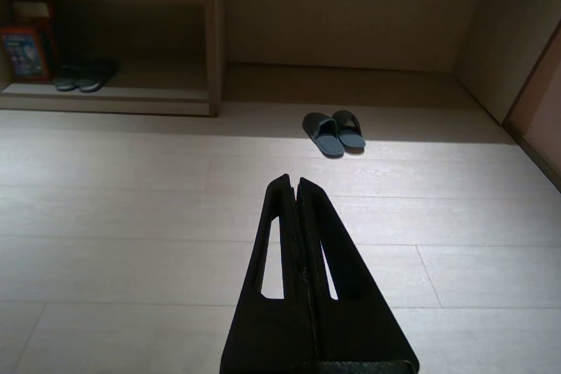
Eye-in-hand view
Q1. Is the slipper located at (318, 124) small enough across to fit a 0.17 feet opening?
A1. No.

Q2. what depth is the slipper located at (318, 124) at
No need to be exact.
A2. The z-distance from the camera to the slipper located at (318, 124) is 4 feet.

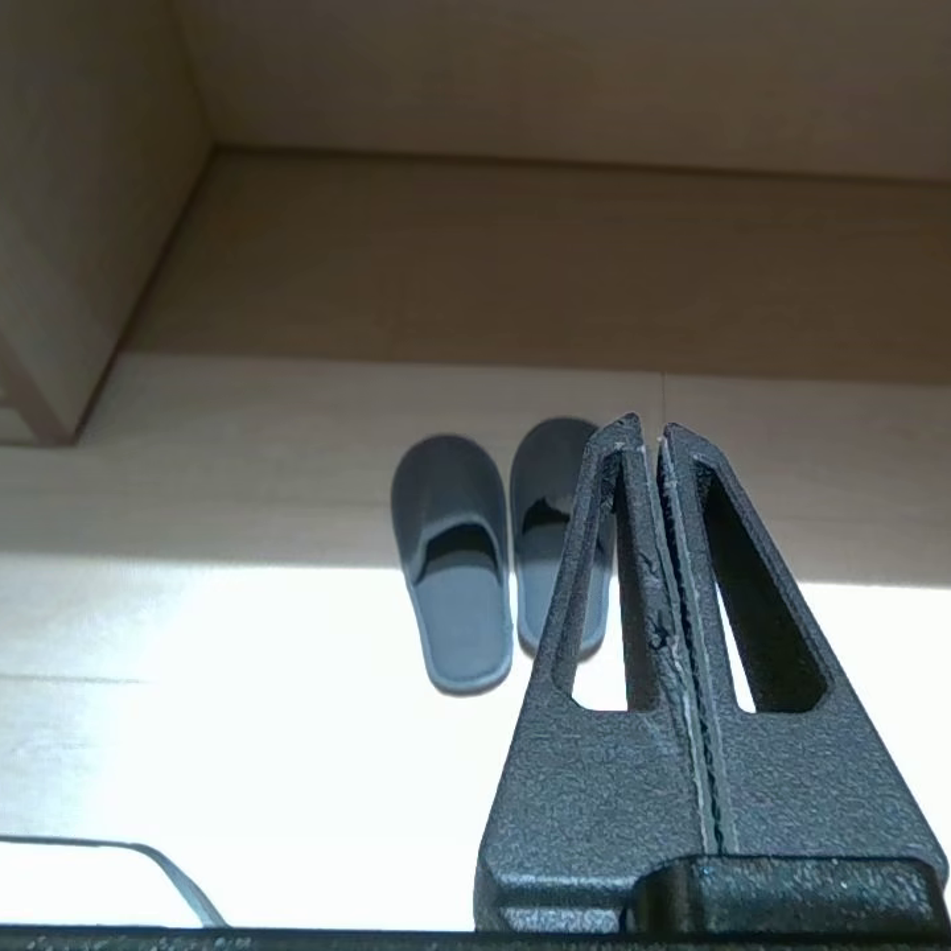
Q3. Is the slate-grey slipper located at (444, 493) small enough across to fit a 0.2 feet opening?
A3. No.

